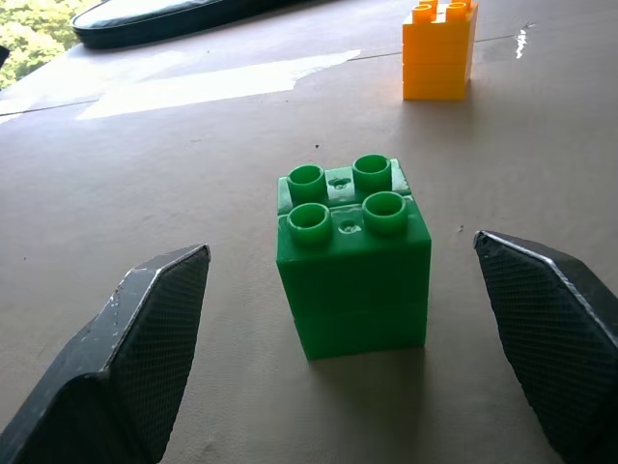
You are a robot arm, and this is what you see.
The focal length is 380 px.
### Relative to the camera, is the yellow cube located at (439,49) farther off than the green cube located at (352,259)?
Yes

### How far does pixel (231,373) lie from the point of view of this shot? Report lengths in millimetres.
112

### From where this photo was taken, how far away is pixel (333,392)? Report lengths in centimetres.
10

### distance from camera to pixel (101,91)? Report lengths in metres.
0.35

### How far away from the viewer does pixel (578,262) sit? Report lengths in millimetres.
70

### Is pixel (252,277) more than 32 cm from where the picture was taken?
No

